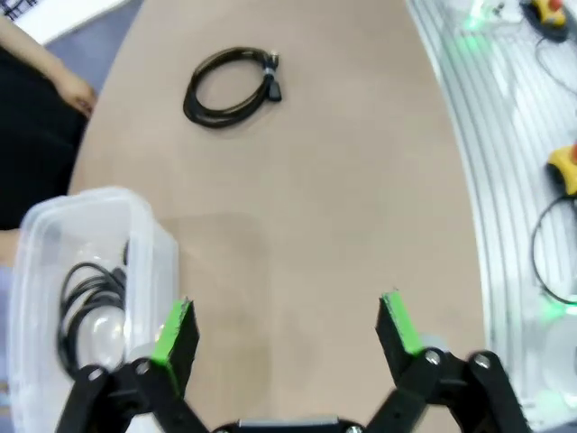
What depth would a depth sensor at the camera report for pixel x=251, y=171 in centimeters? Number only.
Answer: 40.5
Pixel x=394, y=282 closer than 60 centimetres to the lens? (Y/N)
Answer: Y
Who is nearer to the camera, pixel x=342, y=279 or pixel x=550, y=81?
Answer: pixel x=342, y=279
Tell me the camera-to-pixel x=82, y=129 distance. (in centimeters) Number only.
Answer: 60.4
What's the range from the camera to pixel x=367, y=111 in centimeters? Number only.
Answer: 40.3
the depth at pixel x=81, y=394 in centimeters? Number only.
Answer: 7.4
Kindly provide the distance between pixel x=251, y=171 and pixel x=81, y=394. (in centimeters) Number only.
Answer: 35.0
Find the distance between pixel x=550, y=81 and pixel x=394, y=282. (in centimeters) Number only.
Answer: 64.6
